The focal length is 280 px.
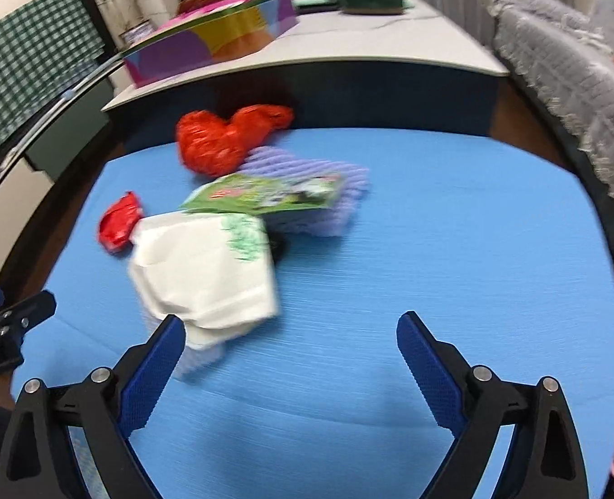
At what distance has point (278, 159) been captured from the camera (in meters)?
0.277

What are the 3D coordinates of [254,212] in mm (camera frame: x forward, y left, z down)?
(185, 35, -25)

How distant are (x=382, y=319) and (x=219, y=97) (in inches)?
12.27

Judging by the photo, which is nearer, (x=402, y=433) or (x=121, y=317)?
(x=402, y=433)

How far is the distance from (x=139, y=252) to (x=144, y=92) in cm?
31.2

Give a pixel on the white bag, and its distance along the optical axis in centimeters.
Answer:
(209, 272), 16.8 centimeters

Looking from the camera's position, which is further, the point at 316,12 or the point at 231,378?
the point at 316,12

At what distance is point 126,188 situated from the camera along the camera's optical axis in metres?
0.340

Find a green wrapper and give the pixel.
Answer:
[263, 195]

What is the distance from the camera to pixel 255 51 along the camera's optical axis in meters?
0.290

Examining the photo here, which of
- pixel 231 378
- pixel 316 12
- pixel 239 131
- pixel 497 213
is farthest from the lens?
pixel 316 12

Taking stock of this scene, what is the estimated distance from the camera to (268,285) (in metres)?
0.176

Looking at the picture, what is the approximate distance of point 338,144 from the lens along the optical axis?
286 mm

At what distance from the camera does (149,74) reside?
31.4 cm

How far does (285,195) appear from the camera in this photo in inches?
7.51

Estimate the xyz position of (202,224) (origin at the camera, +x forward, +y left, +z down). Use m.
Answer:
(0.174, 0.068, -0.016)

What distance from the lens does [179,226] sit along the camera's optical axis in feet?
0.555

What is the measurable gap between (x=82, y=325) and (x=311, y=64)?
376 mm

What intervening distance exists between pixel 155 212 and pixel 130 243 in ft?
0.160
